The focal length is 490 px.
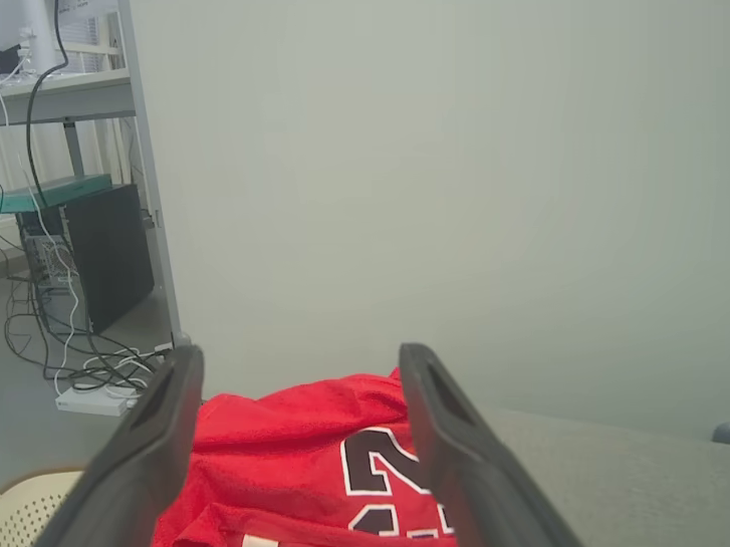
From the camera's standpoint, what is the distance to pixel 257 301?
914 mm

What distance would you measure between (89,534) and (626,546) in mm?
368

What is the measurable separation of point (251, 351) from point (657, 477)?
72.0 cm

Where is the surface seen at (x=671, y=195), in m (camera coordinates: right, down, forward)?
(0.376, -0.095, 0.656)

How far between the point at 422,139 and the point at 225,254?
413 mm

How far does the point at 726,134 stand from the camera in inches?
24.46

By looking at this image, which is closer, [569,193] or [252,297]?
[569,193]

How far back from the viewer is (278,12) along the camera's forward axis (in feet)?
2.462

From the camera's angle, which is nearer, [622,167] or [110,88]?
[622,167]

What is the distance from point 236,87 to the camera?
806 millimetres

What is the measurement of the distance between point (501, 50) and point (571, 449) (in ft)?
1.629

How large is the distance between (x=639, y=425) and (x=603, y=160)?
385 mm

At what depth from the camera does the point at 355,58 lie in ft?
2.409

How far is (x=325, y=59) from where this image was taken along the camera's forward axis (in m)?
0.750

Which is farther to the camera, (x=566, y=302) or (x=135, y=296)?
(x=135, y=296)

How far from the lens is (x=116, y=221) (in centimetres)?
173.2

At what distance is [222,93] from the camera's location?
0.817 metres

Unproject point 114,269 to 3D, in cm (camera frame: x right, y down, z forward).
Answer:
(-90.6, -2.0, 169.8)

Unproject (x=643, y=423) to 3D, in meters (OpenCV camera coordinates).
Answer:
(0.403, 0.218, 0.738)

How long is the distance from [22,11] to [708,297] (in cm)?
134.9

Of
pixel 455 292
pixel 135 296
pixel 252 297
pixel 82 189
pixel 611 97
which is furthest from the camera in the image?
pixel 135 296

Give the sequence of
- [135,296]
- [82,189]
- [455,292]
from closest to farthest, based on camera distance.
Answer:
[455,292]
[82,189]
[135,296]

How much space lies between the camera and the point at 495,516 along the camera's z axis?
0.209ft
